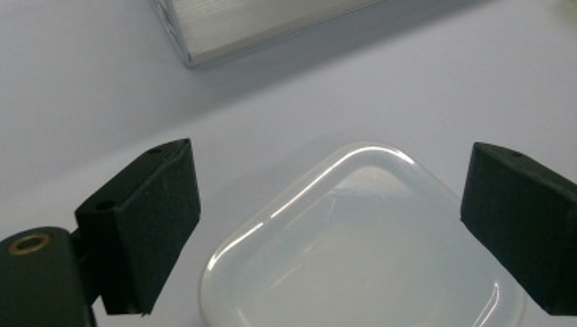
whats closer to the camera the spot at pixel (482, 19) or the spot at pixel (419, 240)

The spot at pixel (419, 240), I think.

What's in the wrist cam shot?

Two dark gripper fingers sit on either side of a translucent whitish item with rounded corners on a pale surface, with part of a clear, straight-edged object at the top.

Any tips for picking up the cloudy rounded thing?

Grip it gently by opposite sides, since its shiny surface could be slippery.

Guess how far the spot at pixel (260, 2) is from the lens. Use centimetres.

Close to 29.7 cm.

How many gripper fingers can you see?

Two gripper fingers are visible.

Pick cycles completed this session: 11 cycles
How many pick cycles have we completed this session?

We've completed 11 cycles this session.

